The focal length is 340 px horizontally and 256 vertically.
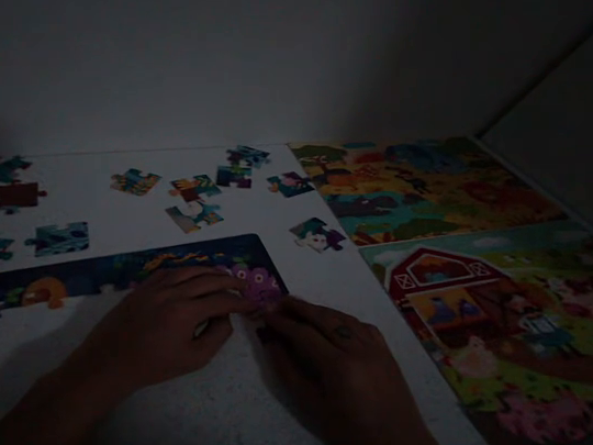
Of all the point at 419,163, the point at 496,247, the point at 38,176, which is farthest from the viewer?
the point at 419,163

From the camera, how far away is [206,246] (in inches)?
13.22

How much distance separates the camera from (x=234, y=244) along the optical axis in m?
0.35

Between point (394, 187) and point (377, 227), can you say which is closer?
point (377, 227)

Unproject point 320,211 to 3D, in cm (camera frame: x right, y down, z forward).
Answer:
(2.6, -1.7, 41.0)

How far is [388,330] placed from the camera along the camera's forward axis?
12.61 inches

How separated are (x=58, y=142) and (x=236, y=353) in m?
0.39

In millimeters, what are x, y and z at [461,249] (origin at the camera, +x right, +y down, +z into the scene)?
(179, 39, 421)

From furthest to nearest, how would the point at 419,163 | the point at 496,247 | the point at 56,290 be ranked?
the point at 419,163 → the point at 496,247 → the point at 56,290

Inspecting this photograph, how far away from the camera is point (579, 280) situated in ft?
1.42

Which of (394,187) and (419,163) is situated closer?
(394,187)

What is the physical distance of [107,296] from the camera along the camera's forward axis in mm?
273

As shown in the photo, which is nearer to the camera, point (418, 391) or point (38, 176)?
point (418, 391)

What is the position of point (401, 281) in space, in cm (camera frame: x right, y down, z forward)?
(10.0, 7.8, 36.6)

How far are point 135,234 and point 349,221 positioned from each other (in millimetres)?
238

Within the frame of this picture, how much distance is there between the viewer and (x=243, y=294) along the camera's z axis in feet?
1.01

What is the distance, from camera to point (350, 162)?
0.50m

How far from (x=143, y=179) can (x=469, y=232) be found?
1.294ft

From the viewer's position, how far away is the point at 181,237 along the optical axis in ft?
1.10

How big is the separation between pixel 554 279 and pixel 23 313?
52.5 cm

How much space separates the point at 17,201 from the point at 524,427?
517 millimetres

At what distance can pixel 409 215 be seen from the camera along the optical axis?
17.43 inches

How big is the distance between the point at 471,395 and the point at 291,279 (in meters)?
0.18
